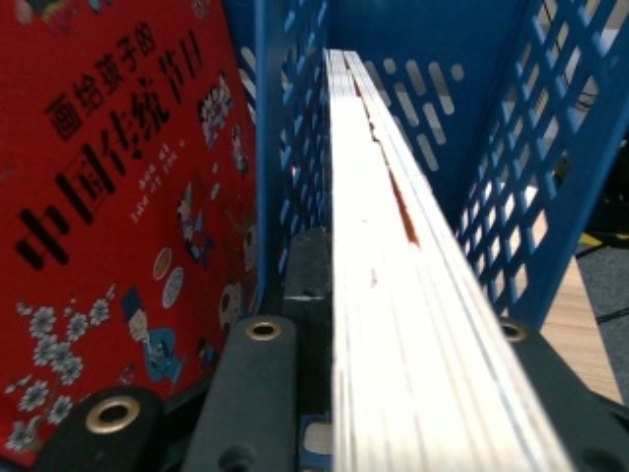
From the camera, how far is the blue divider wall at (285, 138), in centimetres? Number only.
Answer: 11.9
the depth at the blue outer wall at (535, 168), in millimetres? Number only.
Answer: 139
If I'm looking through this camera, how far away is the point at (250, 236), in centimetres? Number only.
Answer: 23.3
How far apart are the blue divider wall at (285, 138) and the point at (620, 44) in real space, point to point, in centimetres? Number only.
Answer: 8.3
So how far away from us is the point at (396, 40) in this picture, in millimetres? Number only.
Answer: 196
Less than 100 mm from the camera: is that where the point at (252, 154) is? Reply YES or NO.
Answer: NO
